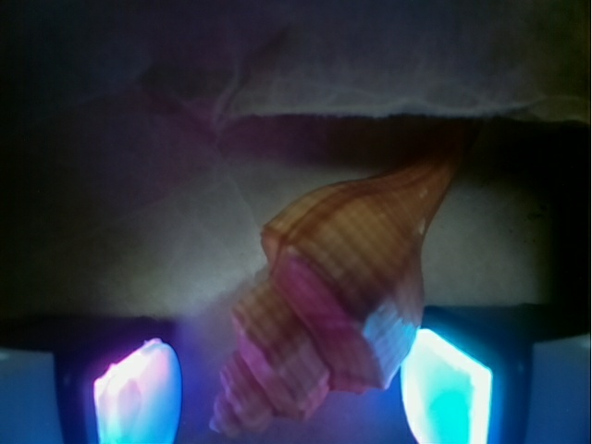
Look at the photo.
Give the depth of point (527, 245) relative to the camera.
7.2 cm
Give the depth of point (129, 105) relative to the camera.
7.7 cm
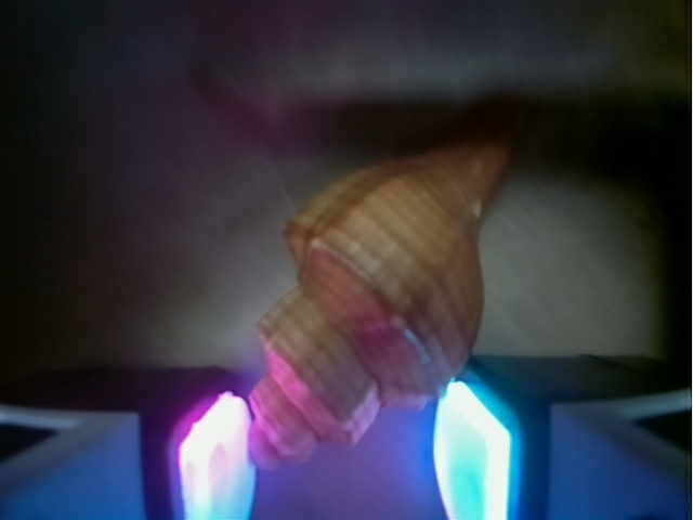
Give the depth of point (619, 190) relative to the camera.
8.9 cm
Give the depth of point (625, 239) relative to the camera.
8.8 cm
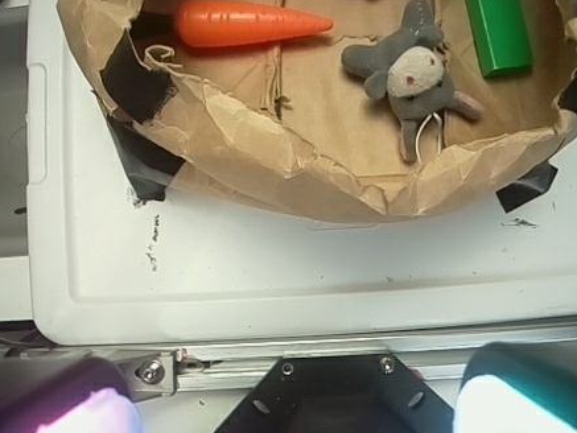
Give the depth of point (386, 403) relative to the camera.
24.7 cm
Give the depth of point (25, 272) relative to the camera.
27.9 cm
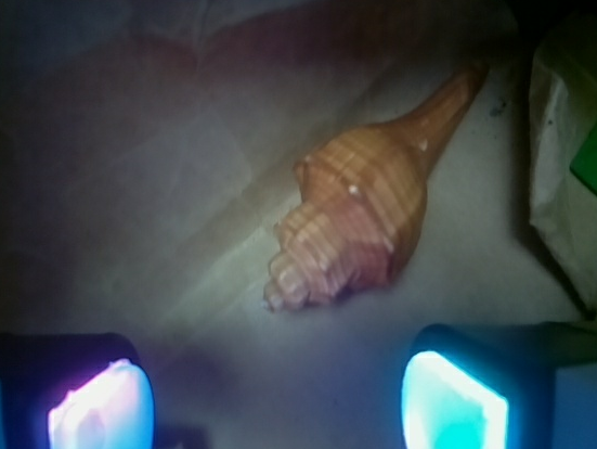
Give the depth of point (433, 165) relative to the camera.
9.6 cm
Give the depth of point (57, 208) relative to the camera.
7.1 cm
